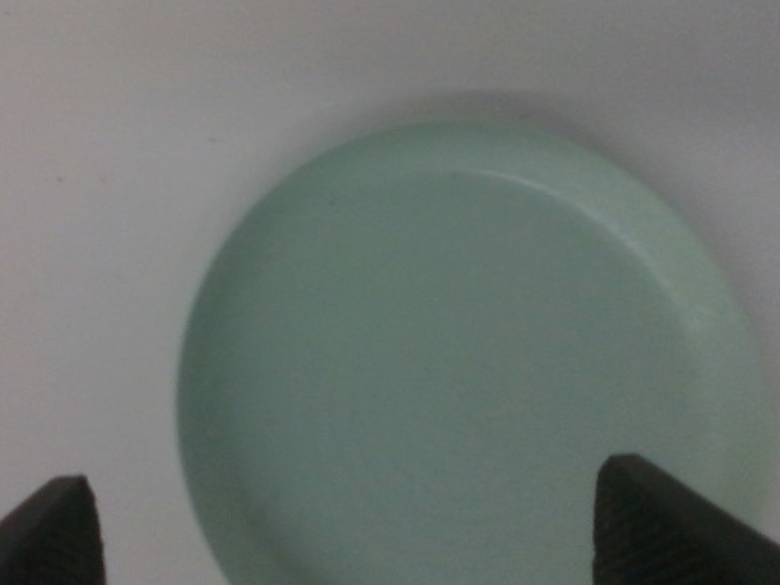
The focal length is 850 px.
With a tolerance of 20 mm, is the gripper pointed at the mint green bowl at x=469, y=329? No.
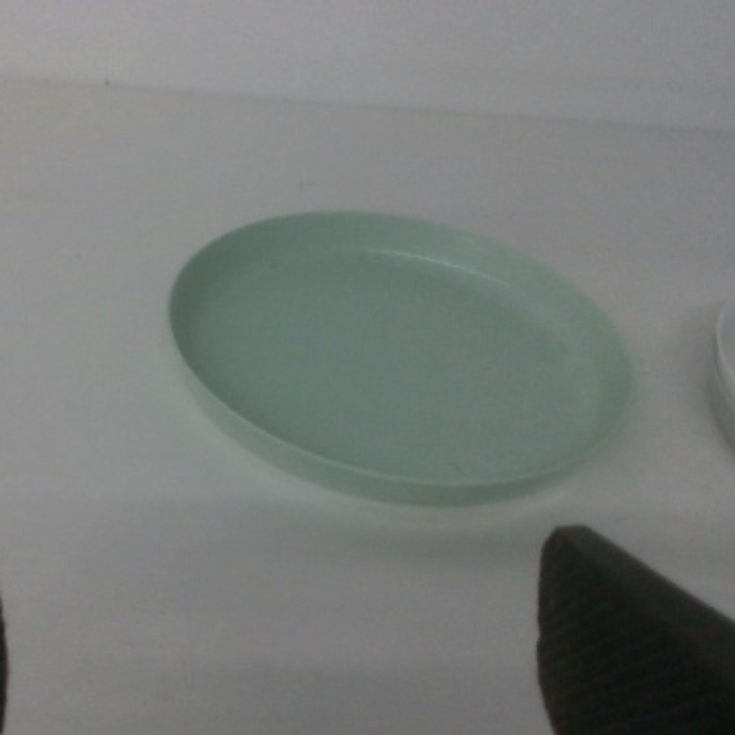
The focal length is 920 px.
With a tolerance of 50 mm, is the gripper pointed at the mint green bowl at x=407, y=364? No.
